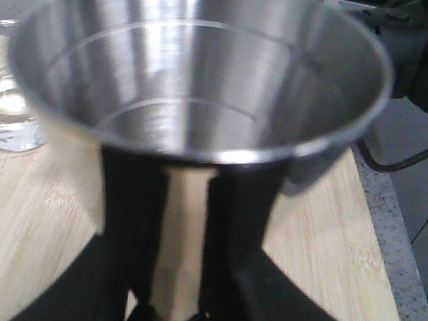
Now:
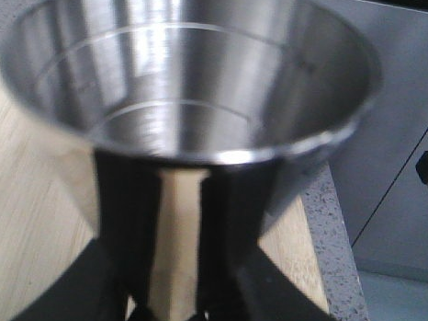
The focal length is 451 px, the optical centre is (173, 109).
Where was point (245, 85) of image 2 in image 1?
moved
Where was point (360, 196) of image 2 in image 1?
[404, 214]
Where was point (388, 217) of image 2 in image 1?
out of view
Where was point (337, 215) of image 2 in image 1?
[398, 214]
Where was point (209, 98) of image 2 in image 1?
moved
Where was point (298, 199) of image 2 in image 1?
[362, 194]
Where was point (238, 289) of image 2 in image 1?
on the gripper
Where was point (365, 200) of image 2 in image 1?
[409, 218]
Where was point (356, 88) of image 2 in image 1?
on the gripper
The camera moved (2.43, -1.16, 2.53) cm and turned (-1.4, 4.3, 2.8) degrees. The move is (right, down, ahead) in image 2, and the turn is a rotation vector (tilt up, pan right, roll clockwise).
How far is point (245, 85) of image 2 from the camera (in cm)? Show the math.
In image 1: it moved, so can't triangulate
Depth by eye ~ 8.2 cm
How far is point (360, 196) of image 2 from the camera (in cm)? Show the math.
In image 1: (404, 214)
Lens distortion: small
Without the rotation = (404, 214) rotated by (1.4, -4.3, -2.8) degrees = (366, 189)
Disparity in y = 189 - 196 = -7 px, too small to triangulate
Depth by eye ~ 104.1 cm
